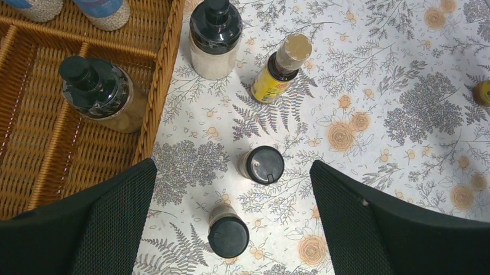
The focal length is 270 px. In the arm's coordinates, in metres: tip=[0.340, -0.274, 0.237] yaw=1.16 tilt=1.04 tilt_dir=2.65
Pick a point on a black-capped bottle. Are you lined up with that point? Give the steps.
Black-capped bottle: pixel (101, 91)
Spot straight below the gripper: (212, 169)
Error right in the image ≈ -0.113 m
Error up in the image ≈ 0.070 m
Image right, in the arm's axes = (cos(yaw), sin(yaw)) = (cos(1.16), sin(1.16)) = (0.399, 0.917)
Image up, in the arm's axes = (-sin(yaw), cos(yaw)) = (-0.917, 0.399)
Move = error right × image right + error up × image up = -0.113 × (0.399, 0.917) + 0.070 × (-0.917, 0.399) = (-0.109, -0.076) m
Target = tip + move = (0.340, -0.274) + (-0.109, -0.076) = (0.231, -0.350) m
Distance to move = √((-0.109)² + (-0.076)²) = 0.133 m
Lined up (within 0.02 m)? 0.133 ≥ 0.02, so no
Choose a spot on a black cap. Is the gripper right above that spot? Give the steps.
Black cap: pixel (228, 238)
Spot straight below the gripper: (212, 169)
Error right in the image ≈ 0.012 m
Error up in the image ≈ -0.069 m
Image right, in the arm's axes = (cos(yaw), sin(yaw)) = (cos(1.16), sin(1.16)) = (0.399, 0.917)
Image up, in the arm's axes = (-sin(yaw), cos(yaw)) = (-0.917, 0.399)
Move = error right × image right + error up × image up = 0.012 × (0.399, 0.917) + (-0.069) × (-0.917, 0.399) = (0.068, -0.017) m
Target = tip + move = (0.340, -0.274) + (0.068, -0.017) = (0.408, -0.291) m
Distance to move = √(0.068² + (-0.017)²) = 0.070 m
Lined up (within 0.02 m)? 0.070 ≥ 0.02, so no
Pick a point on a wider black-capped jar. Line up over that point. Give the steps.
Wider black-capped jar: pixel (215, 21)
Spot straight below the gripper: (212, 169)
Error right in the image ≈ -0.007 m
Error up in the image ≈ 0.149 m
Image right, in the arm's axes = (cos(yaw), sin(yaw)) = (cos(1.16), sin(1.16)) = (0.399, 0.917)
Image up, in the arm's axes = (-sin(yaw), cos(yaw)) = (-0.917, 0.399)
Move = error right × image right + error up × image up = -0.007 × (0.399, 0.917) + 0.149 × (-0.917, 0.399) = (-0.139, 0.053) m
Target = tip + move = (0.340, -0.274) + (-0.139, 0.053) = (0.201, -0.221) m
Distance to move = √((-0.139)² + 0.053²) = 0.149 m
Lined up already (within 0.02 m)? 0.149 ≥ 0.02, so no
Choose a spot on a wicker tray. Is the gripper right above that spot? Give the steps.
Wicker tray: pixel (48, 153)
Spot straight below the gripper: (212, 169)
Error right in the image ≈ -0.186 m
Error up in the image ≈ 0.015 m
Image right, in the arm's axes = (cos(yaw), sin(yaw)) = (cos(1.16), sin(1.16)) = (0.399, 0.917)
Image up, in the arm's axes = (-sin(yaw), cos(yaw)) = (-0.917, 0.399)
Move = error right × image right + error up × image up = -0.186 × (0.399, 0.917) + 0.015 × (-0.917, 0.399) = (-0.088, -0.165) m
Target = tip + move = (0.340, -0.274) + (-0.088, -0.165) = (0.252, -0.439) m
Distance to move = √((-0.088)² + (-0.165)²) = 0.187 m
Lined up (within 0.02 m)? 0.187 ≥ 0.02, so no
